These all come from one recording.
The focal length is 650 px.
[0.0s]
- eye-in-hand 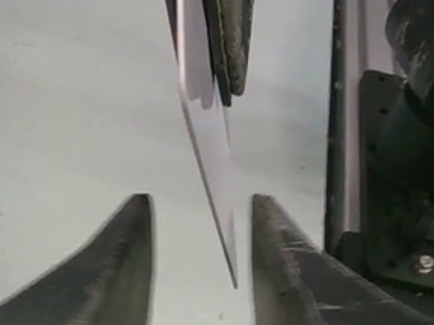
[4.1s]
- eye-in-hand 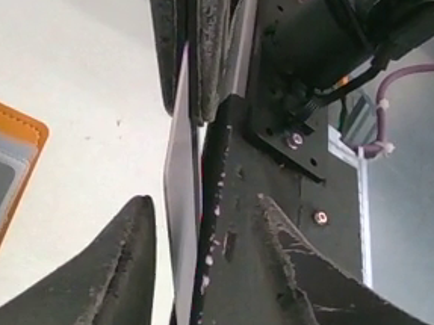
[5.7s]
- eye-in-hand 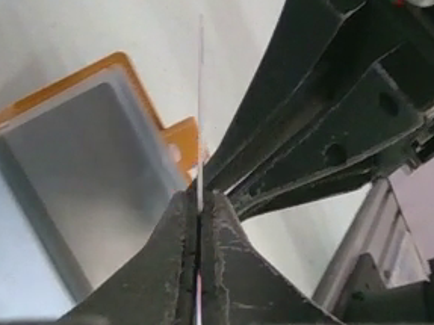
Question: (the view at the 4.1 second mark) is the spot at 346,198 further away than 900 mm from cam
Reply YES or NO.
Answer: NO

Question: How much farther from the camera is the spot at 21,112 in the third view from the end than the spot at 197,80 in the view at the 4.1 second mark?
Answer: 284 mm

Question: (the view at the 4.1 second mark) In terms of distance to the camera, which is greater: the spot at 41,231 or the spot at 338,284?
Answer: the spot at 41,231

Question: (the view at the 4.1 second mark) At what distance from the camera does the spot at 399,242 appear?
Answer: 476 mm

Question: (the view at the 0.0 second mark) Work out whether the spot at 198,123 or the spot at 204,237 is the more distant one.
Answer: the spot at 204,237

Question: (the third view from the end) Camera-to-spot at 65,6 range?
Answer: 516 mm

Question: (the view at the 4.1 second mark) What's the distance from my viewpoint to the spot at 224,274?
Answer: 347 mm

